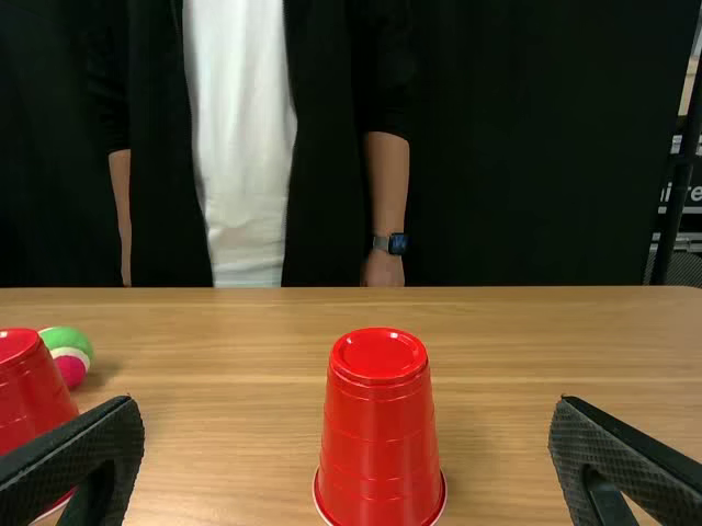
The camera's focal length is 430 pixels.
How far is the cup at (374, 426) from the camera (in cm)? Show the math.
Real span ≈ 6.8 cm
Endpoints: (324, 426), (434, 426)
Span in the image = 434 − 324 = 110 px
Distance from the camera = focal length × real span ÷ span in the image = 430 × 6.8 ÷ 110 = 26.6 cm
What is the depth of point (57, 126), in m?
0.690
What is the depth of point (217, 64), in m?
0.588
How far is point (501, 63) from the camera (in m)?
0.747
